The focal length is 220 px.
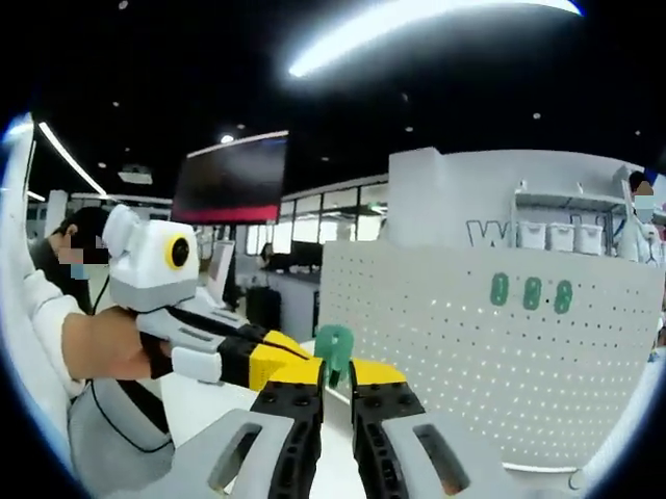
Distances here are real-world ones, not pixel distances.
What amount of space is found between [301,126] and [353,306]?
2907mm

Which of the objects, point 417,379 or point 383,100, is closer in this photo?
point 417,379

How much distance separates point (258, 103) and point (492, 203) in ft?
10.133

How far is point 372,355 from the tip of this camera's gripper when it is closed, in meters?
0.307

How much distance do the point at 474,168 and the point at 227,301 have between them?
2.986 metres

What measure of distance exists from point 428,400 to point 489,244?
255.3cm

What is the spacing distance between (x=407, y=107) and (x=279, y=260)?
2.624 metres

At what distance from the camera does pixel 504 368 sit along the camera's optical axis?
22.0 centimetres

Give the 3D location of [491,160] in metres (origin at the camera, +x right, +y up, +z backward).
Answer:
(1.970, 1.240, -2.098)

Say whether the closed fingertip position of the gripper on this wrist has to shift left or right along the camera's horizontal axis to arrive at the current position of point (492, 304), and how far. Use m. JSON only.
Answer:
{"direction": "right", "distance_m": 0.207}

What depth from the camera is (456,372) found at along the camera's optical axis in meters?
0.276

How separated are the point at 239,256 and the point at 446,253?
4.802 metres

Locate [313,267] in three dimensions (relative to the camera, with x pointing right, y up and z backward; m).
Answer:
(-0.319, -0.137, -3.031)

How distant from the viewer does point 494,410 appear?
21.3 cm

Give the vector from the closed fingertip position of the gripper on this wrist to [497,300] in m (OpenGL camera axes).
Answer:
(0.212, -0.005, -0.115)

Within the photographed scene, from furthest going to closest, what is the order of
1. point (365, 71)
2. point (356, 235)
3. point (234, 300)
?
1. point (356, 235)
2. point (365, 71)
3. point (234, 300)

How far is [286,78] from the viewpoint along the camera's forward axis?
5.554ft

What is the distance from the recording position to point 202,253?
12.640ft

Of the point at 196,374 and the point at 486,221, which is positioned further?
the point at 486,221

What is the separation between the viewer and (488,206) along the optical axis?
218.7 centimetres

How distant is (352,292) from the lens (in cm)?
44.2

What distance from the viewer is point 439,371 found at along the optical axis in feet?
0.972

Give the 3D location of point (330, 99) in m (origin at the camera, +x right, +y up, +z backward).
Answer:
(-0.075, 1.814, -2.047)

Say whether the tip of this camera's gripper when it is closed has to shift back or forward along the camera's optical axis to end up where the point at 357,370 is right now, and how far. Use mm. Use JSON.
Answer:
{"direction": "back", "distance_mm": 32}

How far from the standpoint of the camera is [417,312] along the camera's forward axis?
1.103 feet

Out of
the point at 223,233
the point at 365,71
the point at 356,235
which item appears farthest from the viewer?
the point at 356,235

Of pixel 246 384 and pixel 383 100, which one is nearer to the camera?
pixel 246 384
